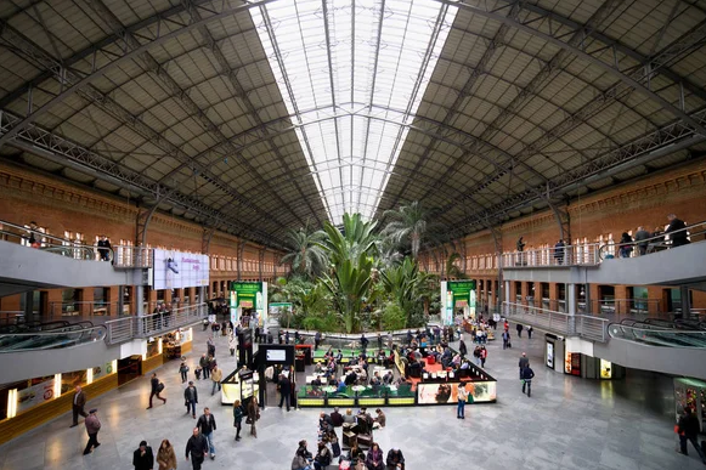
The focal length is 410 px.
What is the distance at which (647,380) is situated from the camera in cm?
1878

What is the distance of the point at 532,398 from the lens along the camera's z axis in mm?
15821

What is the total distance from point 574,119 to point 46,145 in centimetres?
2366

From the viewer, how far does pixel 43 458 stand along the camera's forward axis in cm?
1094

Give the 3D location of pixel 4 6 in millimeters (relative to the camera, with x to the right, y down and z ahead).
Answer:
(-9687, -6345, 11283)

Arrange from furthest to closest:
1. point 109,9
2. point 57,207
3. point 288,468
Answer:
1. point 57,207
2. point 109,9
3. point 288,468

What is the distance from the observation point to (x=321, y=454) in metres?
9.89

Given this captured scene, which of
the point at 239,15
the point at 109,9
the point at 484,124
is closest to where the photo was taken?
the point at 109,9

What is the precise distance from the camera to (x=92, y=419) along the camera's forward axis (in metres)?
11.2

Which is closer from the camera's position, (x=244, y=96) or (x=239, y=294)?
(x=244, y=96)

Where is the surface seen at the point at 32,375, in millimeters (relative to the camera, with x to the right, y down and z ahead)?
(-7503, 3295, 9545)

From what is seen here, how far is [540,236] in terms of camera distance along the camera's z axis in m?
33.4

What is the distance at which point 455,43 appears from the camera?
18448 millimetres

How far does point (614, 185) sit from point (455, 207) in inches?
846

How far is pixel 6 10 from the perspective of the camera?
37.5 feet

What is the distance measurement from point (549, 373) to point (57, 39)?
2416 centimetres

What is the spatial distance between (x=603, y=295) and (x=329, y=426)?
20777 mm

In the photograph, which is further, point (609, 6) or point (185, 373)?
point (185, 373)

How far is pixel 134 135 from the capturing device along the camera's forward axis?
20.9m

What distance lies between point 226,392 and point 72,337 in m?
5.78

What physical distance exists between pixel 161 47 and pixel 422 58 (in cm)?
1205

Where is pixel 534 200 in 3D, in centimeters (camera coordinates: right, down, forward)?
(1293, -244, 2950)

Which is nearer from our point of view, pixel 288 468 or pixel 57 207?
pixel 288 468
